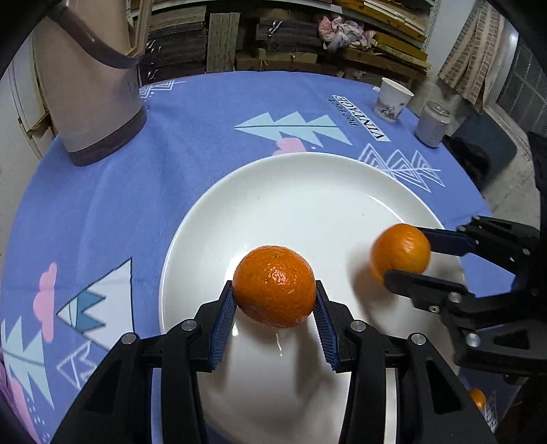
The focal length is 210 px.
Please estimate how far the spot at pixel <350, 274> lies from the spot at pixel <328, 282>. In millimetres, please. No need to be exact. I'd say 22 millimeters.
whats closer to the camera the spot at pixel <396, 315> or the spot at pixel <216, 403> The spot at pixel <216, 403> is closest.
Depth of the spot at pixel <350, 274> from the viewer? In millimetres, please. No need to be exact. 161 millimeters, roughly.
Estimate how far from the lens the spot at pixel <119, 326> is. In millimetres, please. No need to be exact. The spot at pixel <119, 326> sits about 122 millimeters away.
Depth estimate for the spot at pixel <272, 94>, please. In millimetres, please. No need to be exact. Close to 331 millimeters.
